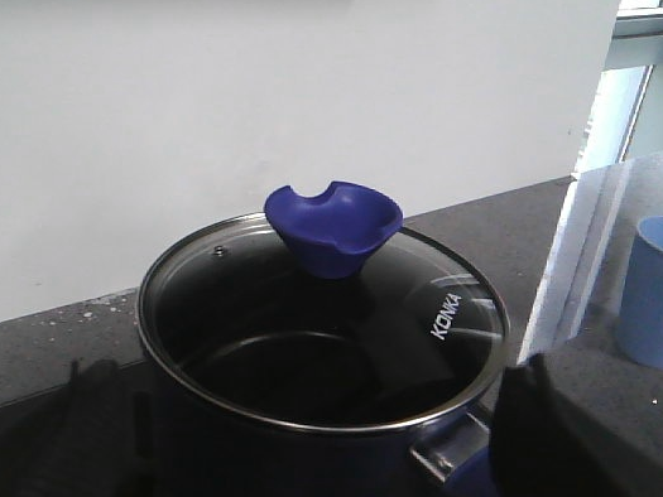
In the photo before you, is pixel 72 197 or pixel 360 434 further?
pixel 72 197

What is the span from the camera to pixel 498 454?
90 millimetres

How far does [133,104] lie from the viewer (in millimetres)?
470

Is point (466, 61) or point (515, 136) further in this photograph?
point (515, 136)

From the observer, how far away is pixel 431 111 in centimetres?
66.1

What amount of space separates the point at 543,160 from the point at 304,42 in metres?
0.428

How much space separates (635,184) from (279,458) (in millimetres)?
782

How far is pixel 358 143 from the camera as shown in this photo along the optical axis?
620mm

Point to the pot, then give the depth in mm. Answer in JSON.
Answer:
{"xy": [315, 459], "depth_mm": 236}

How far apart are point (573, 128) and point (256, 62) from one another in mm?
498

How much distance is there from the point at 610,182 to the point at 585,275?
0.900 ft

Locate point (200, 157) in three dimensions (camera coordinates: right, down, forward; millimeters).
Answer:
(-112, -78, 524)

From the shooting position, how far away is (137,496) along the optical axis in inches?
2.63

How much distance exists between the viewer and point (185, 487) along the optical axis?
0.278 metres

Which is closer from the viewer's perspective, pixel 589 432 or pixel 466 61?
pixel 589 432

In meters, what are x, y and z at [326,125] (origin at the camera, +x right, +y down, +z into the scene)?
(-0.005, -0.117, 0.586)

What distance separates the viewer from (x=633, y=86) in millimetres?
1599

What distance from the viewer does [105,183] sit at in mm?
485

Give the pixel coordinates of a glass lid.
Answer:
(327,333)

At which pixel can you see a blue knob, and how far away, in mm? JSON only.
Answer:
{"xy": [335, 225], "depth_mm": 278}
